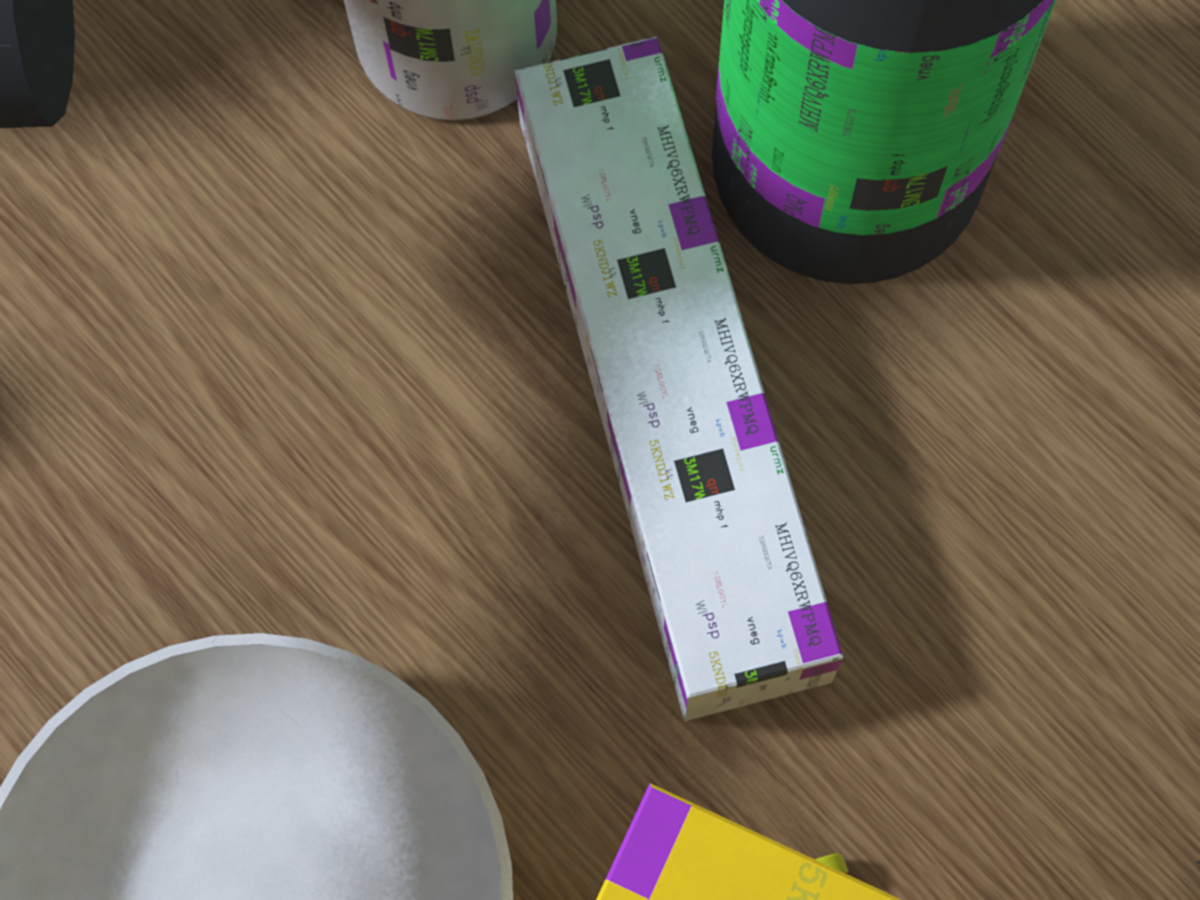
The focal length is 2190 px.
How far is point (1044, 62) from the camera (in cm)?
71.2
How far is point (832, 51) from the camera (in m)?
0.551
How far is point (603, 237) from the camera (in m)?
0.655
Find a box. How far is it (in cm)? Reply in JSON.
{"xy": [675, 382], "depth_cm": 64.1}
